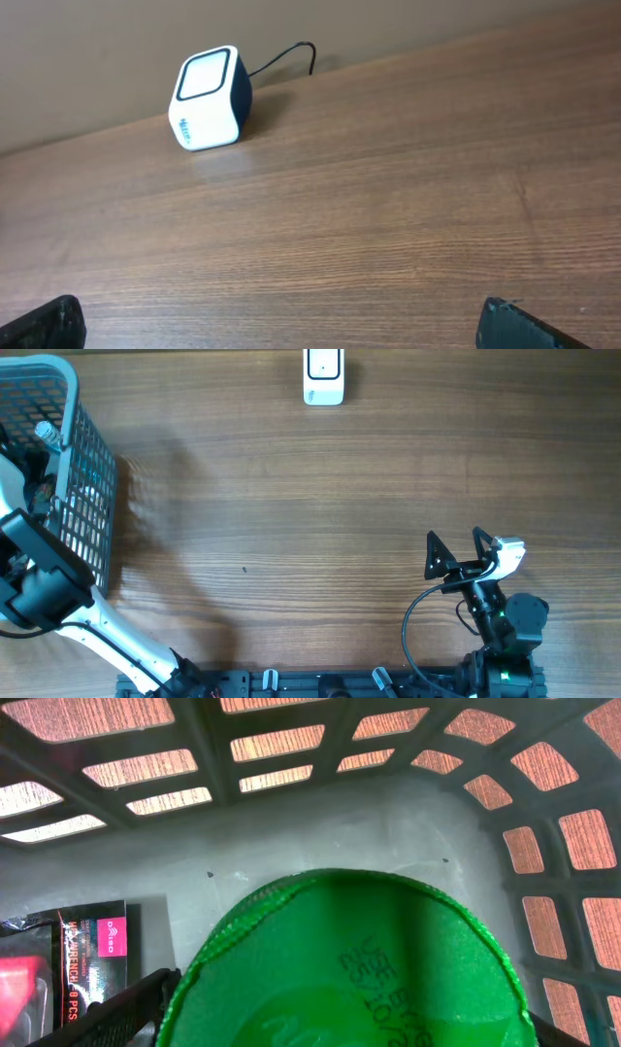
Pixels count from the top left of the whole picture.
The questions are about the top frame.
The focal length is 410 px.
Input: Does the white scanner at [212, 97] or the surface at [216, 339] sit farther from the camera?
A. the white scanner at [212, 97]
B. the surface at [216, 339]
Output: A
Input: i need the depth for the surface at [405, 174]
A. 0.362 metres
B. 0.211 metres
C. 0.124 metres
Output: A
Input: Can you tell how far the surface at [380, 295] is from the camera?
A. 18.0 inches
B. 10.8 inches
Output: B
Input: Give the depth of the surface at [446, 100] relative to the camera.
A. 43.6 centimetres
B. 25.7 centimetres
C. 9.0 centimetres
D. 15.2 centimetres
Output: A
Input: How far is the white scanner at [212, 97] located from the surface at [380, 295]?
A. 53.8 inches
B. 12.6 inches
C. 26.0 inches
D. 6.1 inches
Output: B
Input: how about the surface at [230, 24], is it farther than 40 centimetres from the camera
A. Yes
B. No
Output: A
